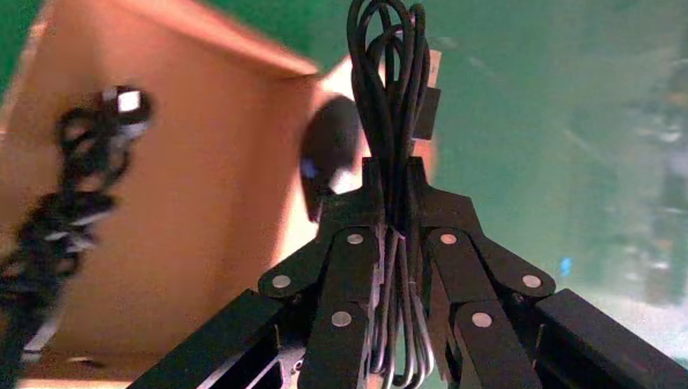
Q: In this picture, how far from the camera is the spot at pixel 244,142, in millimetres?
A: I'd say 372mm.
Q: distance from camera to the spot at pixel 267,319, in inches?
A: Roughly 4in from the viewpoint.
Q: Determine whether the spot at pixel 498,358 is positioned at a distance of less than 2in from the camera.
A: no
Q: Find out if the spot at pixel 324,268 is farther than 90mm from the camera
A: yes
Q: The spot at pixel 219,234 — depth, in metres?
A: It's about 0.36m away.
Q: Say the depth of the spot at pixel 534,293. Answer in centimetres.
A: About 10cm.
